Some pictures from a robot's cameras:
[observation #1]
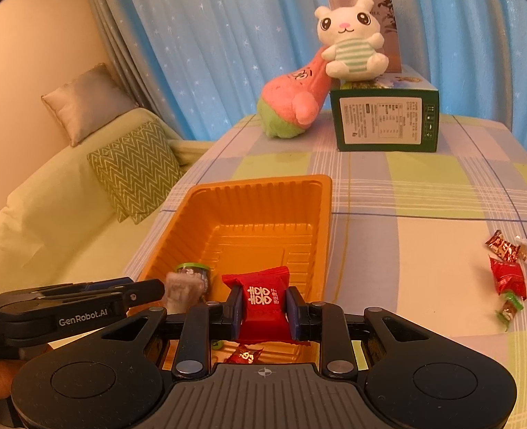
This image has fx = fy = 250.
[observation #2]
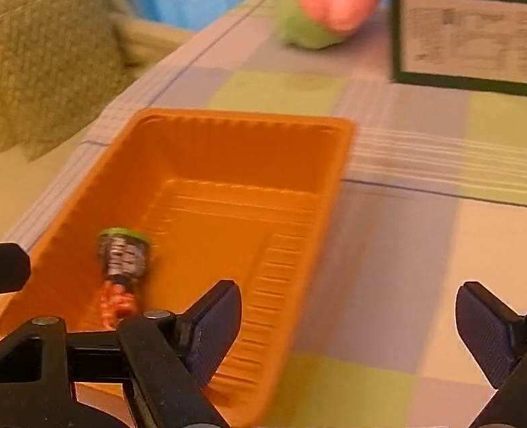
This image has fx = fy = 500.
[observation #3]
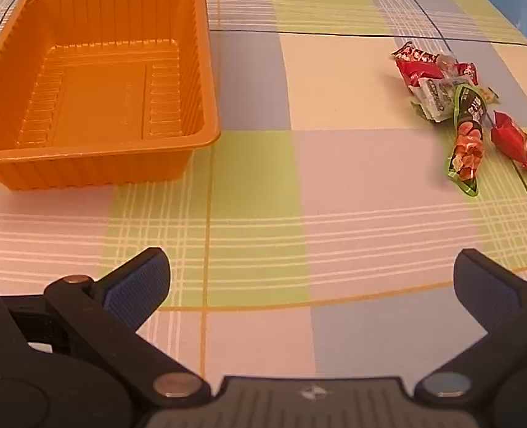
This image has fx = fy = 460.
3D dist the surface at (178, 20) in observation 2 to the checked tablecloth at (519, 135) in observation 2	117.4 centimeters
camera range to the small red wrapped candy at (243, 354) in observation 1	22.8 centimeters
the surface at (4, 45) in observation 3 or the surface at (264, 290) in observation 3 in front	the surface at (264, 290) in observation 3
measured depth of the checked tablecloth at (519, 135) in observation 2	45.3 centimeters
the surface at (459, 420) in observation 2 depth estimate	27.9 centimeters
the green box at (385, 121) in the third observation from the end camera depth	40.8 centimeters
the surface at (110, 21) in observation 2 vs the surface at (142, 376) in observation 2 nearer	the surface at (142, 376) in observation 2
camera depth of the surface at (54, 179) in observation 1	91.0 centimeters
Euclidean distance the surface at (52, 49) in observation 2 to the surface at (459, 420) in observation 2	121.5 centimeters
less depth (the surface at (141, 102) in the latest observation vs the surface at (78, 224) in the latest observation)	the surface at (78, 224) in the latest observation
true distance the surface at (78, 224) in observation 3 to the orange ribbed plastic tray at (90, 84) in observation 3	17.5 centimeters
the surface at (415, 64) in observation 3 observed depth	44.8 centimeters
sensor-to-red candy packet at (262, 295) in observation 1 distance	12.7 centimeters
